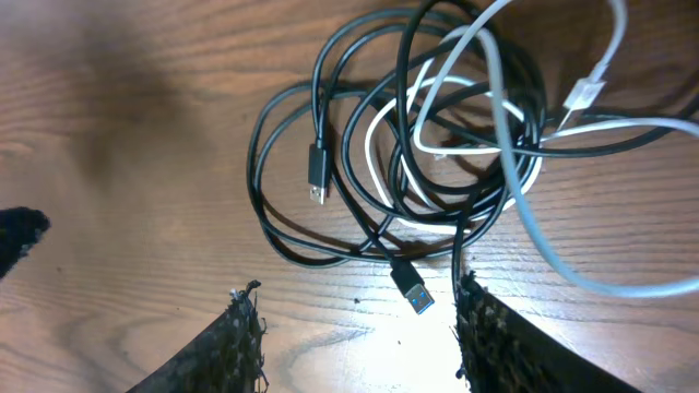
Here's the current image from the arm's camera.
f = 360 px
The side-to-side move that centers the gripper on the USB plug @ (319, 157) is 2 cm to the left.
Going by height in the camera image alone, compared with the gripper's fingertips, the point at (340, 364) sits lower.
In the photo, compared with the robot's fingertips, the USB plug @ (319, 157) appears higher.
